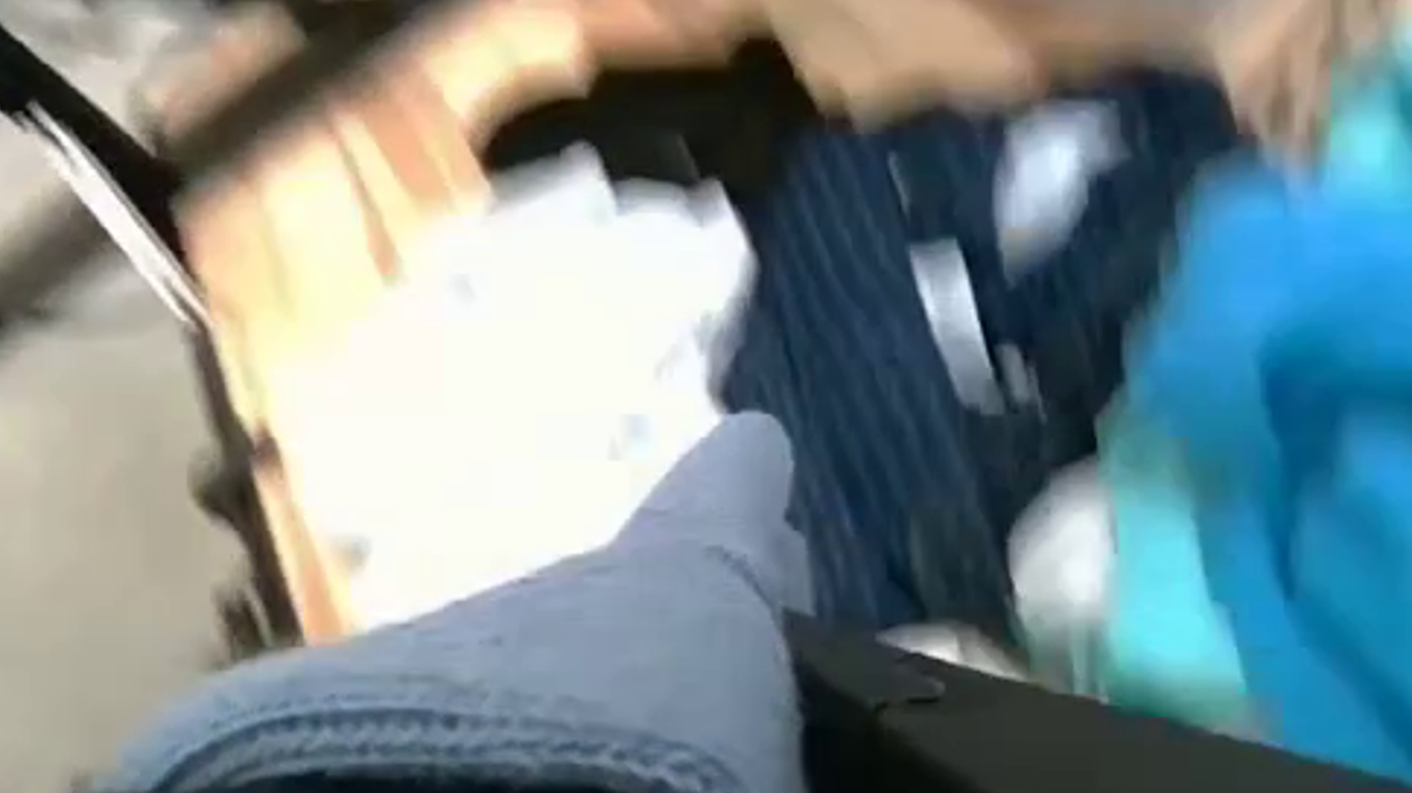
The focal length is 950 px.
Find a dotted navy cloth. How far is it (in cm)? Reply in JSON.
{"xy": [926, 470], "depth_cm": 36.0}
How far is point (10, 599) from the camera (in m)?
1.932
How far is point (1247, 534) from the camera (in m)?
0.277
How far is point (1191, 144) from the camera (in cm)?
38.0
